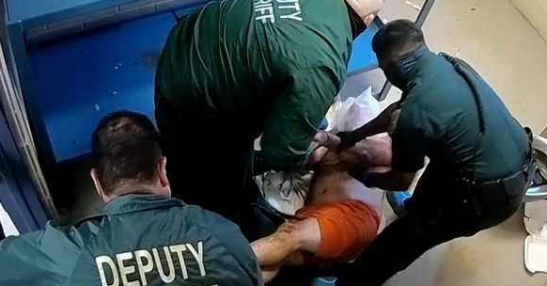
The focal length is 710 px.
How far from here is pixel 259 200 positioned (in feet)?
7.44

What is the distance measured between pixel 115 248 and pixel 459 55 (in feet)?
6.62

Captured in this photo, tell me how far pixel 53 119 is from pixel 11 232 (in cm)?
36

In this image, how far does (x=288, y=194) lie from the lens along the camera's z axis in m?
2.27

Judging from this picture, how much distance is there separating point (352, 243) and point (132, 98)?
2.75ft

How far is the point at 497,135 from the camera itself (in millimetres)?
1876

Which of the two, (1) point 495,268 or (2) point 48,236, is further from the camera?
(1) point 495,268

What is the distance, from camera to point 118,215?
1425 mm

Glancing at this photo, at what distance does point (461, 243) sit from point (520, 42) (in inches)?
41.9

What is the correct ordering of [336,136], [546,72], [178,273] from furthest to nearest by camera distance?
[546,72] → [336,136] → [178,273]

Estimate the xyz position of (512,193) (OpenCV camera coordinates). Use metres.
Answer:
(0.66, 0.14, 1.94)

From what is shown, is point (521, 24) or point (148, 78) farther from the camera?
point (521, 24)

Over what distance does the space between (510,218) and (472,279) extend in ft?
0.98

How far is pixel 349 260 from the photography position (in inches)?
86.9

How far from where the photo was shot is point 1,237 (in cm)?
150

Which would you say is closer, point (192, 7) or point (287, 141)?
point (287, 141)

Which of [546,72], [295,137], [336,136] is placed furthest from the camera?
[546,72]

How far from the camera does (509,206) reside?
1996 mm

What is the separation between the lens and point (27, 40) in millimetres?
2234

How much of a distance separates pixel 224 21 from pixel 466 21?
1588 mm

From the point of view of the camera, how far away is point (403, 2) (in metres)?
3.05

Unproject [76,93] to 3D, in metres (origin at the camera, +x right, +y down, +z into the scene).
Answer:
(-0.61, -0.15, 2.22)

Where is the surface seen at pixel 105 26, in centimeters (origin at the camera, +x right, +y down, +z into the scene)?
(-56, -39, 239)
